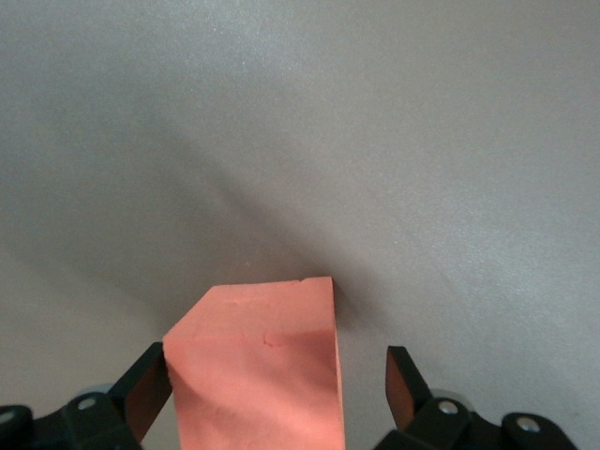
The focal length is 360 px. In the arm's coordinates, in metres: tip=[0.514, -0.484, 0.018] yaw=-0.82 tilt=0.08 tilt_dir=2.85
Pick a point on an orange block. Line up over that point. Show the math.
Orange block: pixel (257, 371)
Where the gripper would land: (280, 366)
Offset right in the image ≈ -0.004 m
Offset up in the image ≈ 0.016 m
Image right, in the arm's axes = (cos(yaw), sin(yaw)) = (cos(-0.82), sin(-0.82)) = (0.682, -0.731)
Image up, in the arm's axes = (-sin(yaw), cos(yaw)) = (0.731, 0.682)
Move = offset right × image right + offset up × image up = -0.004 × (0.682, -0.731) + 0.016 × (0.731, 0.682) = (0.009, 0.014) m
New position = tip + move = (0.514, -0.484) + (0.009, 0.014) = (0.523, -0.470) m
Distance to move = √(0.009² + 0.014²) = 0.017 m
Lined up already (within 0.02 m)? 0.017 < 0.02, so yes
